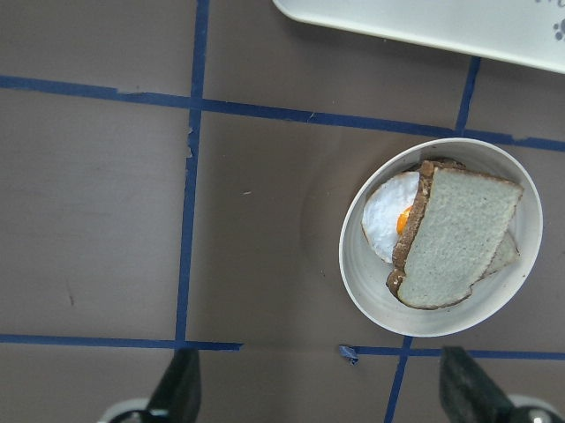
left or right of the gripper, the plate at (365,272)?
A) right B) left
A
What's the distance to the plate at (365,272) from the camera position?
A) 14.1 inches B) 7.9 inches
A
